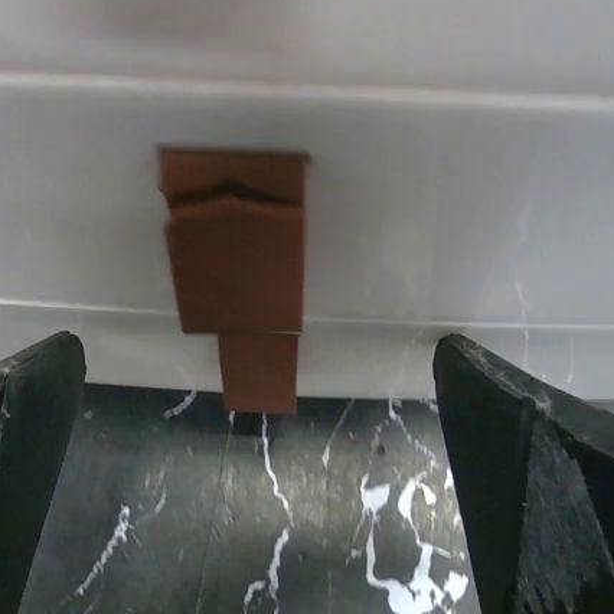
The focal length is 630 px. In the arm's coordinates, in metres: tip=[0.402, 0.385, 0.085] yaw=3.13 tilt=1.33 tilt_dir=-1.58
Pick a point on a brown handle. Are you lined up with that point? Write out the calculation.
Brown handle: at (235, 261)
Going straight down, the gripper lands at: (255, 348)
Offset right in the picture ≈ 0.001 m
Offset up in the picture ≈ -0.004 m
Picture right, in the arm's axes = (cos(yaw), sin(yaw)) = (cos(3.13), sin(3.13)) = (-1.000, 0.012)
Picture up, in the arm's axes = (-sin(yaw), cos(yaw)) = (-0.012, -1.000)
Move = offset right × picture right + offset up × picture up = 0.001 × (-1.000, 0.012) + (-0.004) × (-0.012, -1.000) = (-0.001, 0.004) m
New position = tip + move = (0.402, 0.385) + (-0.001, 0.004) = (0.401, 0.389) m
Length of the move = √((-0.001)² + 0.004²) = 0.004 m
Lined up (within 0.02 m)? 0.004 < 0.02, so yes
